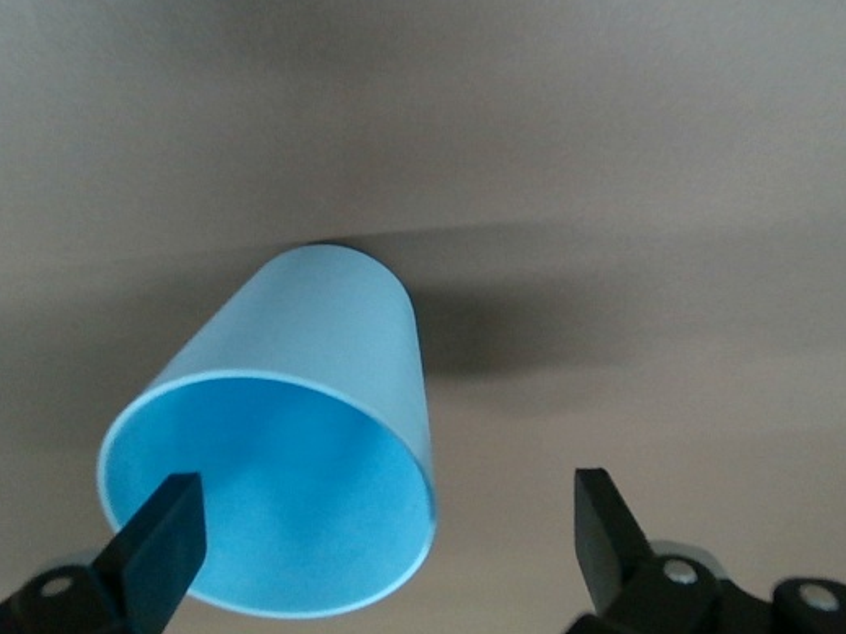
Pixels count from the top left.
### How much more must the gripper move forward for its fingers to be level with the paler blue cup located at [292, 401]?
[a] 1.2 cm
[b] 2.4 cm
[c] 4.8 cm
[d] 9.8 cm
c

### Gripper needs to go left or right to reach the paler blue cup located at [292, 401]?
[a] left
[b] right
a

